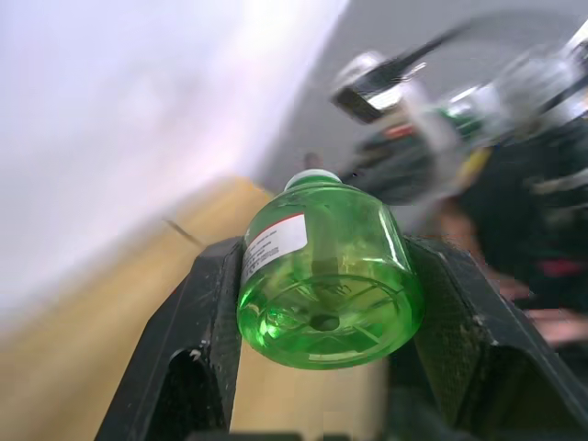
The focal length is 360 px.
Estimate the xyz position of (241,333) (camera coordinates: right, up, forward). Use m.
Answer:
(-0.012, -0.025, 0.081)

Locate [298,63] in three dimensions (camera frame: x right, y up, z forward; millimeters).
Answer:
(5, 267, 620)

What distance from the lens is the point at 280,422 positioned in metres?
0.282

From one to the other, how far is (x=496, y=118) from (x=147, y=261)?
0.332m

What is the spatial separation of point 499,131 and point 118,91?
0.269 metres

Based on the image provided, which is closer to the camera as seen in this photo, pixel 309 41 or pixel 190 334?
pixel 190 334

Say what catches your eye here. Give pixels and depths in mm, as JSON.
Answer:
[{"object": "bottle", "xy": [323, 280], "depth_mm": 70}]

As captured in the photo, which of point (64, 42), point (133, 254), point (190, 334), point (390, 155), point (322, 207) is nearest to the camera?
point (190, 334)

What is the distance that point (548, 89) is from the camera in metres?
0.256

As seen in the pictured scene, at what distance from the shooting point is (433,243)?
0.079m

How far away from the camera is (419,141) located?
25.1 cm

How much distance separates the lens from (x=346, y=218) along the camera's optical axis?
3.15 inches

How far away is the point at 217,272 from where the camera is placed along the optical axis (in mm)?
74

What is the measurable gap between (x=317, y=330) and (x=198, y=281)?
2.8 cm

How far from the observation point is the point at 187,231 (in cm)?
43.5

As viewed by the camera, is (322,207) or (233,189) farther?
(233,189)

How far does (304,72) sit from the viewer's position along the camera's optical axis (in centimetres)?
69.0
